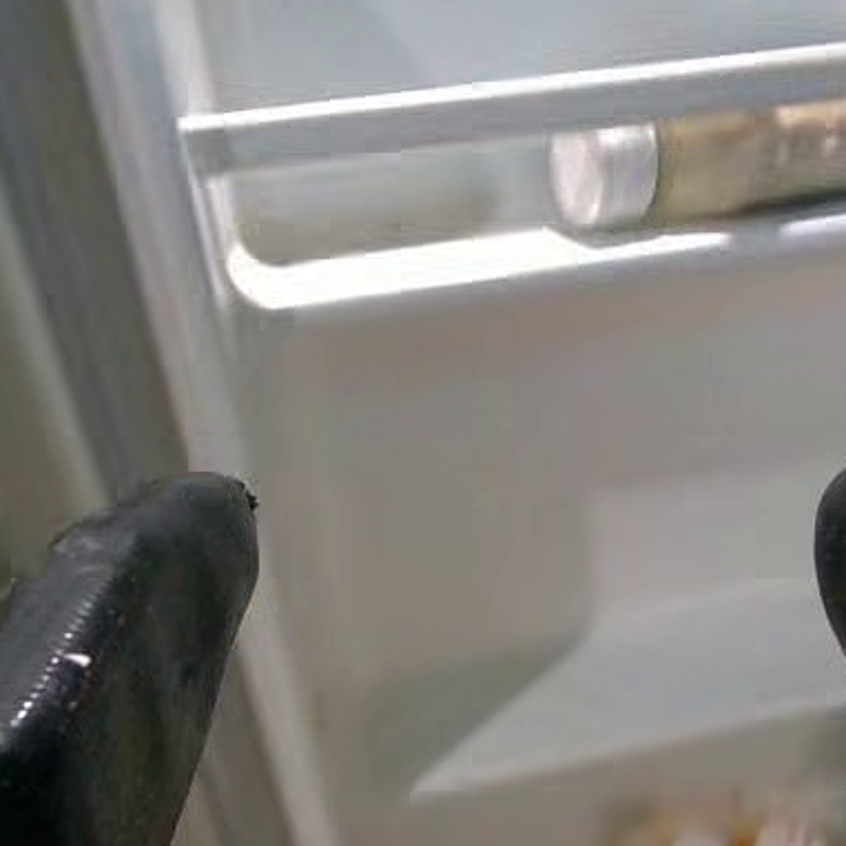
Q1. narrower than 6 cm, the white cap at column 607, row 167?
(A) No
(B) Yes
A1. B

